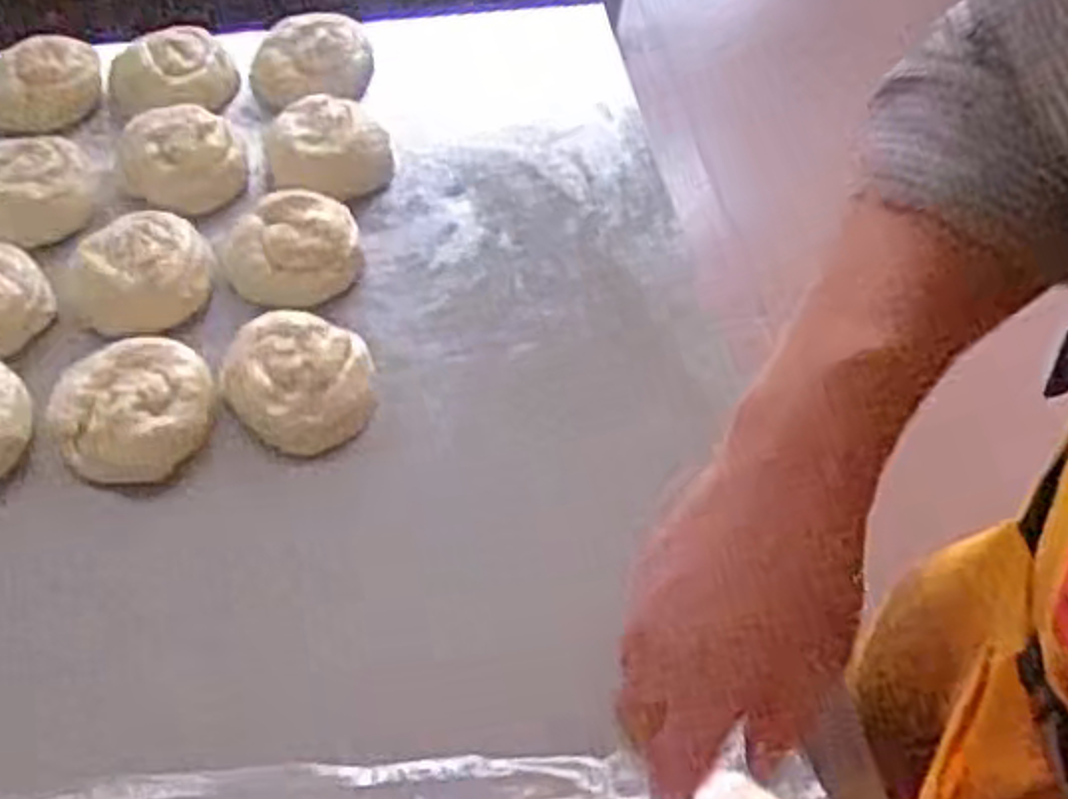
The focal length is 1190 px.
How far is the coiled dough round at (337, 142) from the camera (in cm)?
81.1
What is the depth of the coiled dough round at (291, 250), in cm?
75.4
